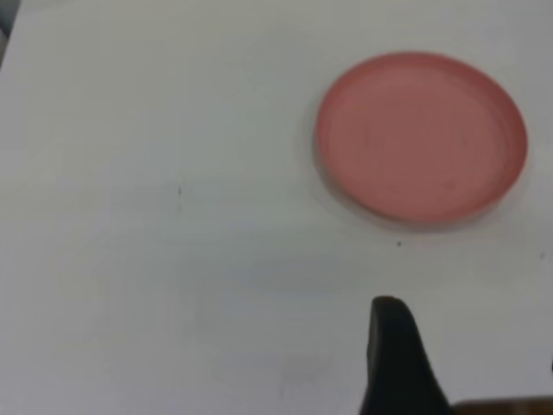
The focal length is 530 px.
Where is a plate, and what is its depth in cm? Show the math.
Location: (421, 137)
Edge pixels: (315, 137), (527, 137)
Size in pixels = 527 - 315 = 212 px
Actual size: about 19.7 cm
Distance = focal length * actual size / size in pixels = 530 * 19.7 / 212 = 49.2 cm
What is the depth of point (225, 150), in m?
0.520
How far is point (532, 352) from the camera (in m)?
0.418
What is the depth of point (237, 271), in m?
0.458
